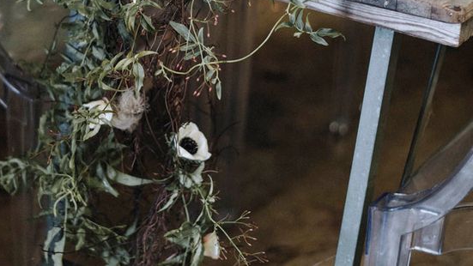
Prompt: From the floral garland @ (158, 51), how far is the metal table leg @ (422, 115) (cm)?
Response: 63 cm

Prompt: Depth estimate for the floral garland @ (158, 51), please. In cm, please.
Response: 242 cm

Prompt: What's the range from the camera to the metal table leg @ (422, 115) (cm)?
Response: 278 cm

